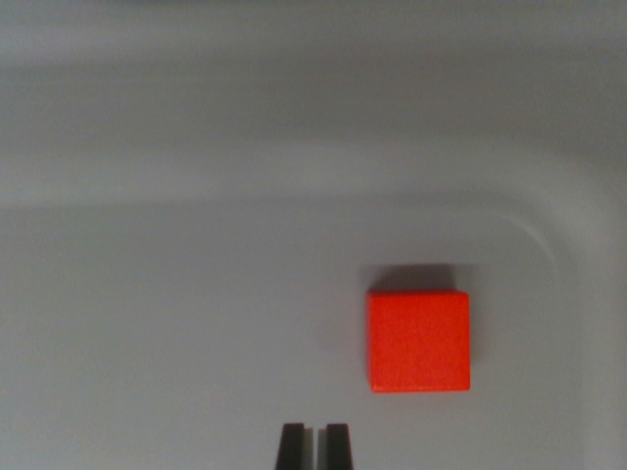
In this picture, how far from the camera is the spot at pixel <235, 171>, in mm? 284 mm.
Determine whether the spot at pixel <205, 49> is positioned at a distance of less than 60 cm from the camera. Yes.
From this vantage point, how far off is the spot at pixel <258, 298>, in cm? 28.6 cm.
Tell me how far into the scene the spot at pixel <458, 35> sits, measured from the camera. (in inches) 11.2 in.
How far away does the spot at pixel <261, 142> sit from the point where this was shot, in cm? 28.4 cm.
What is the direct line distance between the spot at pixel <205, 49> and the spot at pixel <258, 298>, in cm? 12.0 cm.
